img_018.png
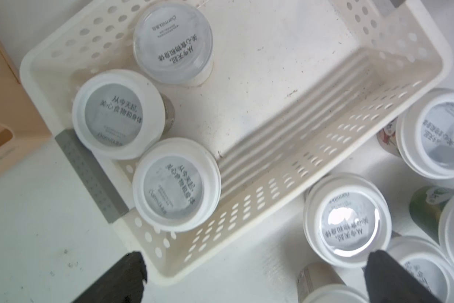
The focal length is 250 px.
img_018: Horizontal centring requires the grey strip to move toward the right.
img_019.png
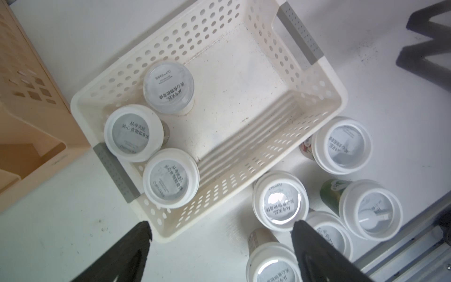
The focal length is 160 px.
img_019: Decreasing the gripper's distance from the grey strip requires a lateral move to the left.
